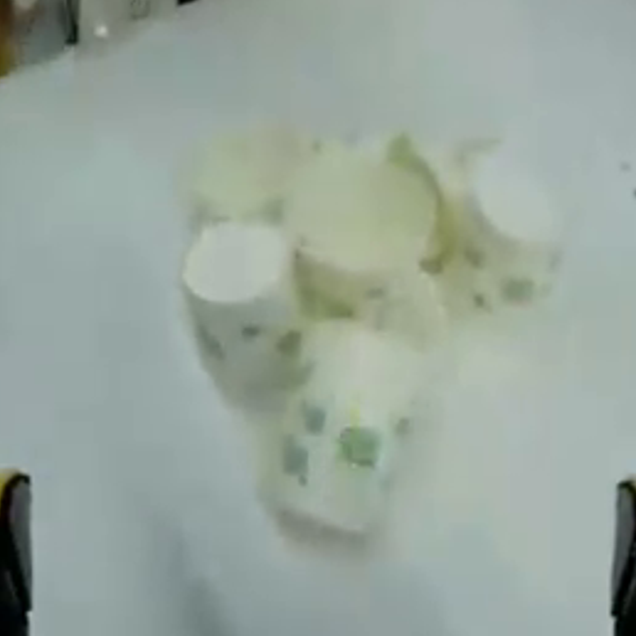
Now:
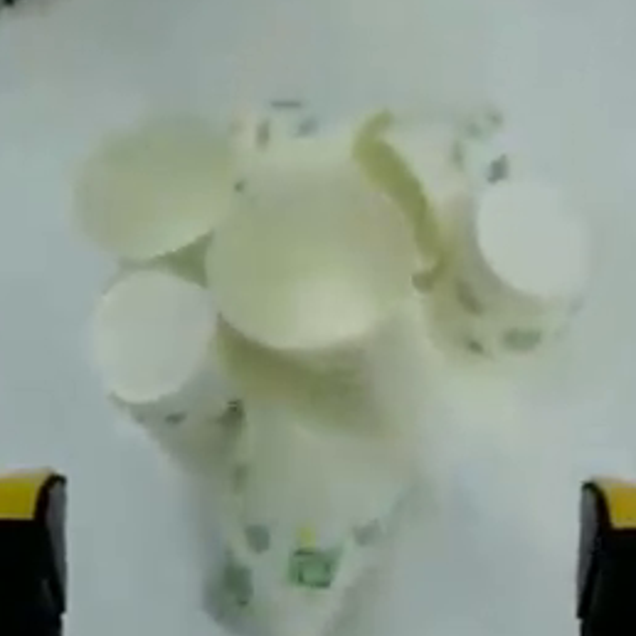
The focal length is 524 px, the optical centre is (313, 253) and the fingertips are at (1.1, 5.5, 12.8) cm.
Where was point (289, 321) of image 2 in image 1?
[346, 253]
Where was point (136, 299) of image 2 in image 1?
[224, 233]
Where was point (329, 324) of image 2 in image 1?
[375, 257]
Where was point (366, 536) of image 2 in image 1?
[401, 428]
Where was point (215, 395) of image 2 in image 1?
[281, 319]
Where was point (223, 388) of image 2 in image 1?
[287, 313]
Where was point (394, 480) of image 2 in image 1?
[418, 390]
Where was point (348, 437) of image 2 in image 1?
[388, 342]
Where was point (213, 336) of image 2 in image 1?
[287, 263]
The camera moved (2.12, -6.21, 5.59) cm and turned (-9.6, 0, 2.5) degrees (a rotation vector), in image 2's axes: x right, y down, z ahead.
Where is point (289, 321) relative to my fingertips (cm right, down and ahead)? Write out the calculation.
Same point in image 1: (346, 253)
Lens distortion: small
Without the rotation = (346, 253) rotated by (9.6, 0, -2.5) degrees = (345, 163)
Shift in y = 163 − 321 = -158 px
Pixels from centre = 163 − 253 = -90 px
Depth = (focal length × move down − pixels from centre × move ahead) ÷ shift = (524 × (-6.21) − (-90) × 5.59) ÷ (-158) = (-3254.04 − (-503.1)) ÷ (-158) = -2750.94 ÷ (-158) = 17.4 cm
Right of the camera = (x − centre x) × depth ÷ focal length = (289 − 313) × 17.4 ÷ 524 = -0.8 cm
Down from the camera = (y − centre y) × depth ÷ focal length = (321 − 253) × 17.4 ÷ 524 = 2.3 cm
Offset = (right, down, depth) − fingertips = (-0.8, 2.3, 17.4) − (1.1, 5.5, 12.8) = (-1.9, -3.2, 4.6) cm
Between the fingers? no
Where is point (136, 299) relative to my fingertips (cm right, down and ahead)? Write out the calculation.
Same point in image 1: (224, 233)
Lens distortion: small
Without the rotation = (224, 233) rotated by (9.6, 0, -2.5) degrees = (219, 148)
Shift in y = 148 − 299 = -151 px
Pixels from centre = 148 − 253 = -105 px
Depth = (focal length × move down − pixels from centre × move ahead) ÷ shift = (524 × (-6.21) − (-105) × 5.59) ÷ (-151) = (-3254.04 − (-586.95)) ÷ (-151) = -2667.09 ÷ (-151) = 17.7 cm
Right of the camera ≈ -6.2 cm
Down from the camera ≈ 1.6 cm
Offset = (right, down, depth) − fingertips = (-6.2, 1.6, 17.7) − (1.1, 5.5, 12.8) = (-7.3, -3.9, 4.9) cm
Between the fingers? no
